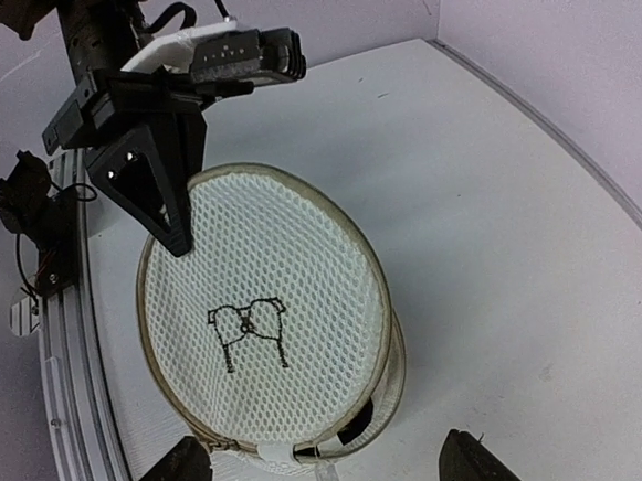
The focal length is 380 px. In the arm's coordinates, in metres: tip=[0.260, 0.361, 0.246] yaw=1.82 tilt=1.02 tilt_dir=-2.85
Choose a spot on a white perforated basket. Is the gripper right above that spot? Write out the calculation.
White perforated basket: at (272, 339)
Going straight down, the gripper lands at: (351, 472)
Error right in the picture: about -0.034 m
Error up in the picture: about 0.064 m
Picture right, in the arm's axes = (cos(yaw), sin(yaw)) = (cos(1.82), sin(1.82)) = (-0.247, 0.969)
Picture up, in the arm's axes = (-sin(yaw), cos(yaw)) = (-0.969, -0.247)
Move = error right * picture right + error up * picture up = -0.034 * (-0.247, 0.969) + 0.064 * (-0.969, -0.247) = (-0.054, -0.049) m
Goal = tip + move = (0.260, 0.361) + (-0.054, -0.049) = (0.206, 0.312) m
Length of the move = sqrt((-0.054)^2 + (-0.049)^2) = 0.073 m
Lined up (within 0.02 m)? 0.073 >= 0.02, so no
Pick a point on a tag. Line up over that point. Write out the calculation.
Tag: at (326, 473)
Going straight down, the gripper lands at: (351, 472)
Error right in the picture: about -0.023 m
Error up in the picture: about 0.000 m
Picture right, in the arm's axes = (cos(yaw), sin(yaw)) = (cos(1.82), sin(1.82)) = (-0.247, 0.969)
Picture up, in the arm's axes = (-sin(yaw), cos(yaw)) = (-0.969, -0.247)
Move = error right * picture right + error up * picture up = -0.023 * (-0.247, 0.969) + 0.000 * (-0.969, -0.247) = (0.006, -0.022) m
Goal = tip + move = (0.260, 0.361) + (0.006, -0.022) = (0.266, 0.339) m
Length of the move = sqrt(0.006^2 + (-0.022)^2) = 0.023 m
Lined up before the move (within 0.02 m)? 0.023 >= 0.02, so no
